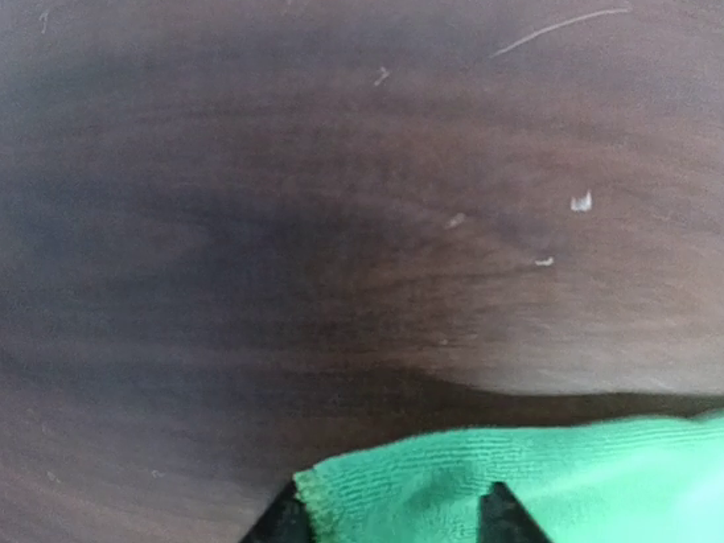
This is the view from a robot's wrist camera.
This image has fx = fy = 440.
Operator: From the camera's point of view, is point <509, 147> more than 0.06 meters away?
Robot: Yes
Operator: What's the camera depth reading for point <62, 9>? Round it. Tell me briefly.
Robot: Around 0.14 meters.
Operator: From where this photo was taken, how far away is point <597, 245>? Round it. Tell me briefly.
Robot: About 0.12 meters.
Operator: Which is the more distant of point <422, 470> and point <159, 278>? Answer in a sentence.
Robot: That would be point <159, 278>.
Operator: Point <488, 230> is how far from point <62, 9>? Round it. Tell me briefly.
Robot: Estimated: 0.20 meters.
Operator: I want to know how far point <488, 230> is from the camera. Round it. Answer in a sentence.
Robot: I'd say 0.12 meters.
